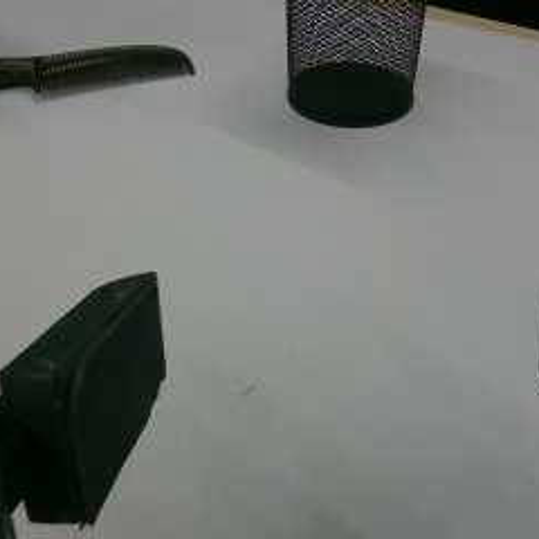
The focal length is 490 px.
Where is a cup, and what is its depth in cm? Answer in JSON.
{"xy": [353, 39], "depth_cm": 26.0}
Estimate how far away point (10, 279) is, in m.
0.204
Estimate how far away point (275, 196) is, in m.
0.247
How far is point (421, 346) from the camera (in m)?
0.182
